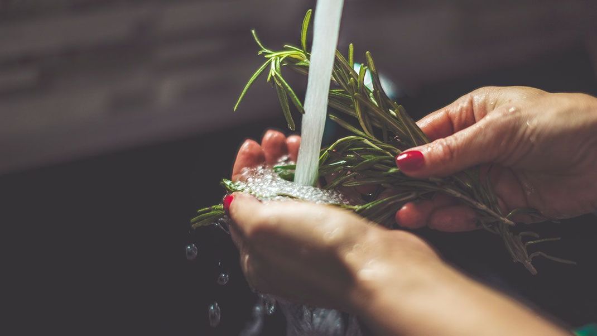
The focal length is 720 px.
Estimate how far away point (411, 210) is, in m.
0.370
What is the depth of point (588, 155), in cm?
39.7
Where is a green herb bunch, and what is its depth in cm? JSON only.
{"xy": [379, 150], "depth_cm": 36.5}
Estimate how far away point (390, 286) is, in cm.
31.9
